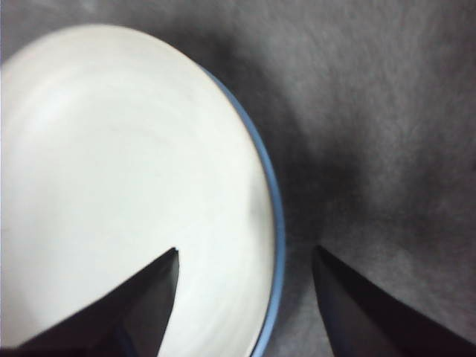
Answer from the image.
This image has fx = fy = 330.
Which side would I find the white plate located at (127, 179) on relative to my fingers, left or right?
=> left
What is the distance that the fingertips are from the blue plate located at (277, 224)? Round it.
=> about 2 centimeters
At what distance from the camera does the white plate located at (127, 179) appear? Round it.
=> about 19 centimeters
